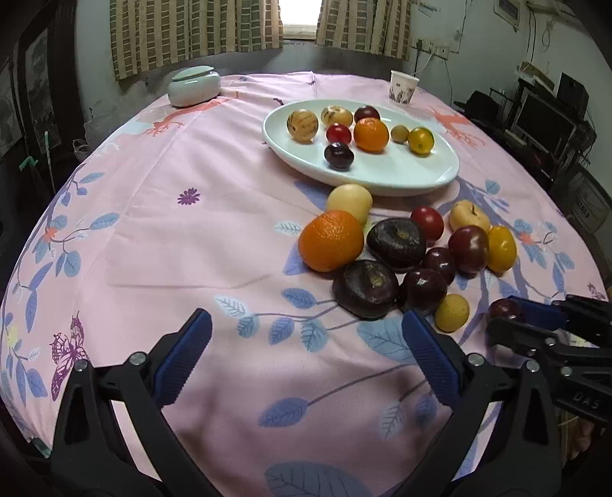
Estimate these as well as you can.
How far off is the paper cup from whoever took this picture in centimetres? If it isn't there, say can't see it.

Roughly 42.9 cm

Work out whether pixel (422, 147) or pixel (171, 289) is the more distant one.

Pixel (422, 147)

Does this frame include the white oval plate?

Yes

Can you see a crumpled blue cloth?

No

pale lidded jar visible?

Yes

